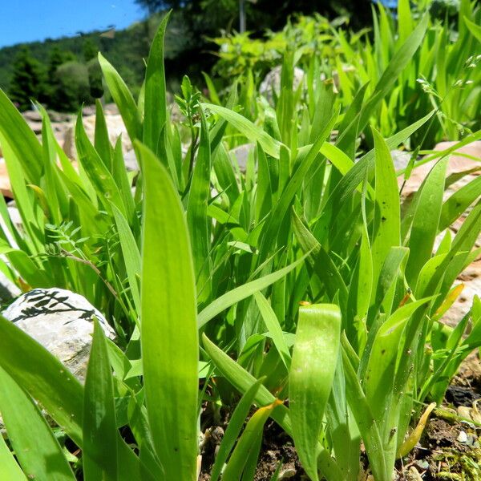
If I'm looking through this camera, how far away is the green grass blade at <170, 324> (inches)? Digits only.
20.2
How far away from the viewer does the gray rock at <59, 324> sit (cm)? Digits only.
72.7
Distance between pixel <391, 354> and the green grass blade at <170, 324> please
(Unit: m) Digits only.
0.181
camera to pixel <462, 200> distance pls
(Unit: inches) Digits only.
29.1
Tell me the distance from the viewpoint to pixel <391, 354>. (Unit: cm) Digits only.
60.0
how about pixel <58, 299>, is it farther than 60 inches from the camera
no
